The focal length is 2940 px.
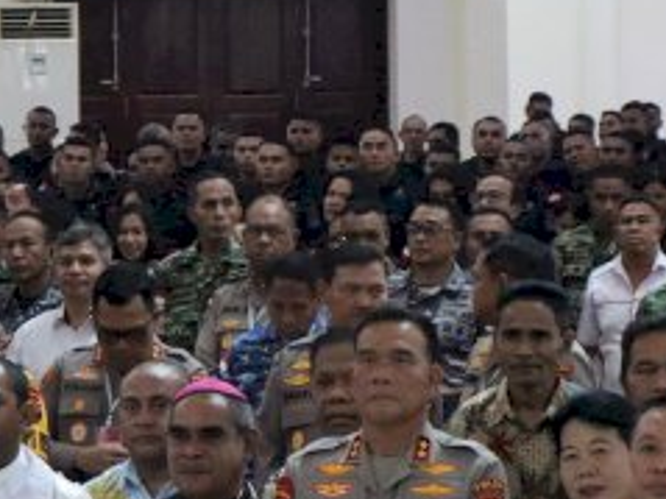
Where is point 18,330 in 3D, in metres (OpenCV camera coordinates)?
(-1.05, 0.27, 9.78)

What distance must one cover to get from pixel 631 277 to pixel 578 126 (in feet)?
22.4

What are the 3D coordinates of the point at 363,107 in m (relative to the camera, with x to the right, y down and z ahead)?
(0.22, -1.01, 20.98)

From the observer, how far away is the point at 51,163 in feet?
50.6

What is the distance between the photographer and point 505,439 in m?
7.07

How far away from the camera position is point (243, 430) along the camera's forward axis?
21.0 ft

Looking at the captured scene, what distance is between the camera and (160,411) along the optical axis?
279 inches

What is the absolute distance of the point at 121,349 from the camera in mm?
8517

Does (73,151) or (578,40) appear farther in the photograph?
(578,40)

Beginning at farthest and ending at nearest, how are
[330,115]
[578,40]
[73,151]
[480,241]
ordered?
[578,40]
[330,115]
[73,151]
[480,241]

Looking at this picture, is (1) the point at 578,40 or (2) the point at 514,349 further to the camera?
(1) the point at 578,40

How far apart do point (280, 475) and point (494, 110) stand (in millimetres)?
16536

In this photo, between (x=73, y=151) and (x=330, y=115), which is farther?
(x=330, y=115)

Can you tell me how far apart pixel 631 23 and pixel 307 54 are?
16.6 feet

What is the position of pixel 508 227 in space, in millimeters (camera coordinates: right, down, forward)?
(677, -86, 11413)

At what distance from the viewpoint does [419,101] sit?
20845 mm

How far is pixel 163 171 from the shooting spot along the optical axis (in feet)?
47.3

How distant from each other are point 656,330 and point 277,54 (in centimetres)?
1380

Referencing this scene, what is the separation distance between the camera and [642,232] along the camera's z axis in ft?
34.8

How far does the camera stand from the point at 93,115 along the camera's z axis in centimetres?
2053

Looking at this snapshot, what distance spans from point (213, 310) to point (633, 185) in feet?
14.1

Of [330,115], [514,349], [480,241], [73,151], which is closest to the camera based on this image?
[514,349]

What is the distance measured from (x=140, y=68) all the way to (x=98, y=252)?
11.1 meters
